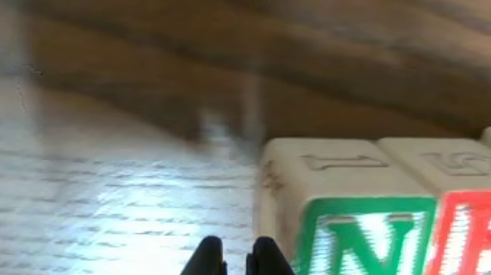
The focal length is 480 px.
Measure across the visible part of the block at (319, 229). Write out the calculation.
Physical size ≈ 3.8 cm
Endpoints: (259, 228), (431, 233)
Size in pixels = √((431 - 259)² + (233 - 228)²) = 172 px
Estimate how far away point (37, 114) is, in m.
0.10
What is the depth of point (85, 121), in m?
0.11
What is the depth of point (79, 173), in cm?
11.1
